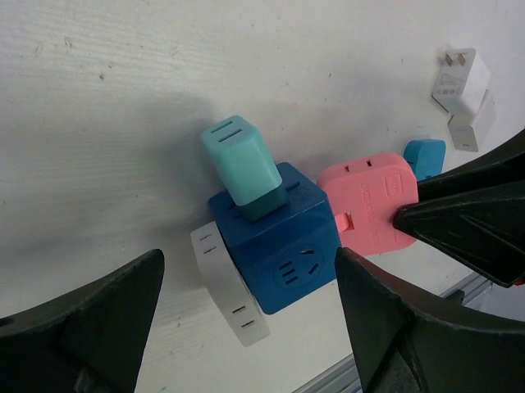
If the camera faces along -z, as in OpenGL, which would have the larger z coordinate, the blue block located at x=283, y=253 or the white charger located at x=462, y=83? The blue block.
Suppose the blue block located at x=283, y=253 and the white charger were aligned directly in front of the lens, one behind the other. Which would hide the other, the blue block located at x=283, y=253 or the white charger? The blue block.
To centre the white charger in the photo, should the white charger be slid right or left, as seen from the camera? Left.
From the camera's view, which of the two is not the leftmost: the white charger or the blue block located at x=283, y=253? The white charger.
